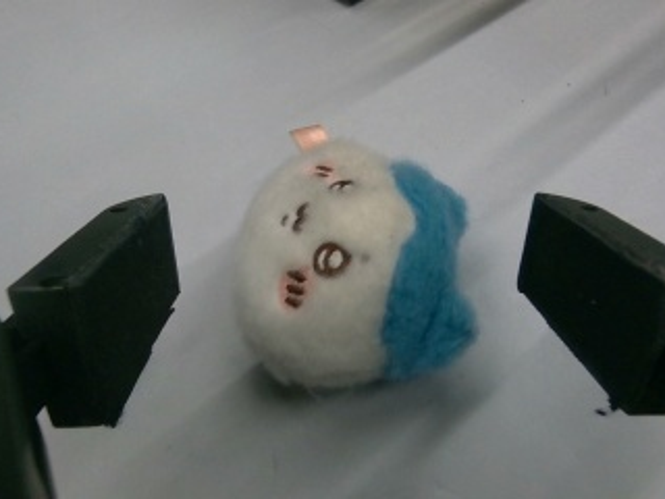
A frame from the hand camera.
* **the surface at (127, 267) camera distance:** 3.1 inches
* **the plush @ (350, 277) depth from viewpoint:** 3.7 inches
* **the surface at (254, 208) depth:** 4.3 inches
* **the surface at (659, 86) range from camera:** 6.6 inches
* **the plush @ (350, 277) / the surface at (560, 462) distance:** 2.6 inches
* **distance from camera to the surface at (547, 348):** 4.6 inches
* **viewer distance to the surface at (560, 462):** 4.0 inches
